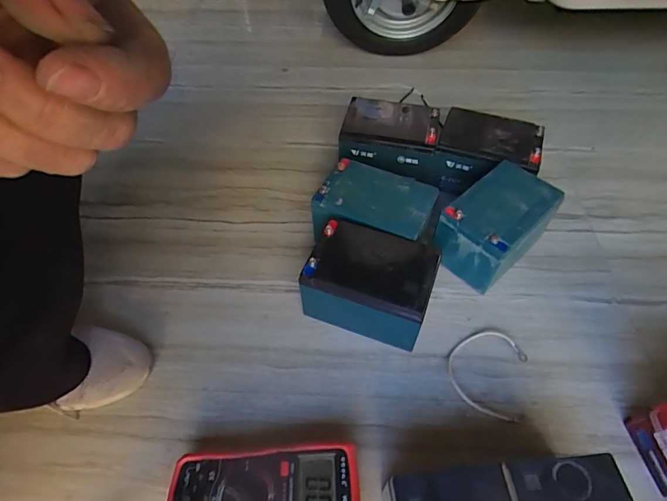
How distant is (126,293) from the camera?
56.7cm

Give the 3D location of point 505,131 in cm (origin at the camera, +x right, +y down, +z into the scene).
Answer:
(25.8, -17.9, 62.1)

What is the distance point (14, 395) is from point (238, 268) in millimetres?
281

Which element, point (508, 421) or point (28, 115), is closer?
point (28, 115)

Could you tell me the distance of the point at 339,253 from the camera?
497mm

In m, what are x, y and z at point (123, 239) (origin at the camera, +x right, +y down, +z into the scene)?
(-0.316, -0.017, 0.625)

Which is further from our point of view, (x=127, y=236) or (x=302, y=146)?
(x=302, y=146)

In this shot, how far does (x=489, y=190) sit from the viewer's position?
54.7 cm

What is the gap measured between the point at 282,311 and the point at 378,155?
28.2 centimetres

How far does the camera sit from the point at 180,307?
555 millimetres

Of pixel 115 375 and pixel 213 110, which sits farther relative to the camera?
pixel 213 110

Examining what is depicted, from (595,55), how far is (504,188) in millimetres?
589

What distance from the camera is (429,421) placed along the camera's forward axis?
46.9 cm

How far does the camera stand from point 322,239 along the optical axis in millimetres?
508

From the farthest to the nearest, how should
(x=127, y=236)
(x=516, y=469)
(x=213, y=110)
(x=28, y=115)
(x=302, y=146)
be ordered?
(x=213, y=110)
(x=302, y=146)
(x=127, y=236)
(x=516, y=469)
(x=28, y=115)

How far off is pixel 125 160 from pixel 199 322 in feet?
1.173

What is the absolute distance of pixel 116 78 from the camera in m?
0.116

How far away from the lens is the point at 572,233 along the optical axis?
0.633m

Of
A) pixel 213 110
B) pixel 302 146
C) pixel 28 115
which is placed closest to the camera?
pixel 28 115

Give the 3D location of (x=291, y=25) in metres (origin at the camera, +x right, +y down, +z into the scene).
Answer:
(-0.099, -0.531, 0.978)

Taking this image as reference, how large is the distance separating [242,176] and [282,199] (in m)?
0.088

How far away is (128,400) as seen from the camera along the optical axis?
482 millimetres

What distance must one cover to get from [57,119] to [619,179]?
0.823 m
